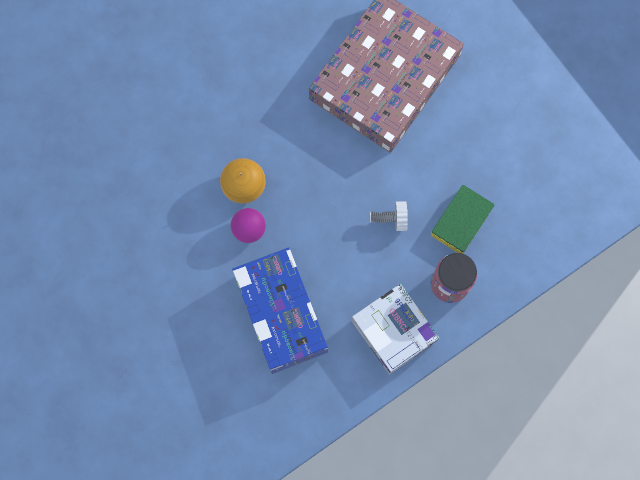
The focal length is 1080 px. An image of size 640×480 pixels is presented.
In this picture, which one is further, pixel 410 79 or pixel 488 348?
pixel 488 348

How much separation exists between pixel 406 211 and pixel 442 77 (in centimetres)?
24.5

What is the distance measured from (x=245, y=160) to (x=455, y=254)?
1.209 feet

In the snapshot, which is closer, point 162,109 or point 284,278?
point 284,278

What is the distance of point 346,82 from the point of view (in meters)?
1.762

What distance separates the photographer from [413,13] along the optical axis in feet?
5.867

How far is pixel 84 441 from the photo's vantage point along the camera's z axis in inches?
66.62

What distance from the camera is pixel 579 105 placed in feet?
5.938

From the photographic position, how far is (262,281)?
5.513 ft

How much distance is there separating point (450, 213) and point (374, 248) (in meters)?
0.135

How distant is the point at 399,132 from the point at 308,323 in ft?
1.129

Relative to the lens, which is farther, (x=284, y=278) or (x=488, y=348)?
(x=488, y=348)

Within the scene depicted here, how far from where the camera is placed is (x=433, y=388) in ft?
7.660

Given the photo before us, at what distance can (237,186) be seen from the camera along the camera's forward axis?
171.6cm

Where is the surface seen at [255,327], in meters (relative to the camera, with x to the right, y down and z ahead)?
(-0.099, 0.135, 1.665)

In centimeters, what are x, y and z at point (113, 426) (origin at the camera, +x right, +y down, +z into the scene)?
(-32.4, 29.3, 169.7)

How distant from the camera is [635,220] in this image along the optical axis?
5.793 feet
